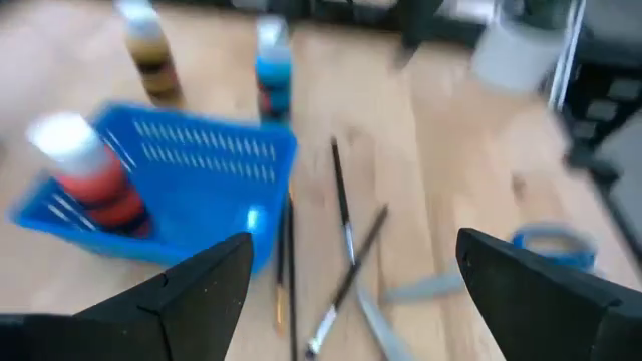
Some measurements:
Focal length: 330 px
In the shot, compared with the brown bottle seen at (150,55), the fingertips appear lower.
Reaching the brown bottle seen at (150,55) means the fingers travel 6.5 inches to the left, 2.5 inches up and 8.4 inches forward.
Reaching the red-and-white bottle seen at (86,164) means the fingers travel 5.7 inches to the left, 0.1 inches up and 3.0 inches forward.
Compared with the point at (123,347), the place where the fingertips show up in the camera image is higher.
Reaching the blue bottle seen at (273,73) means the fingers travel 2.2 inches to the left, 1.9 inches up and 7.9 inches forward.
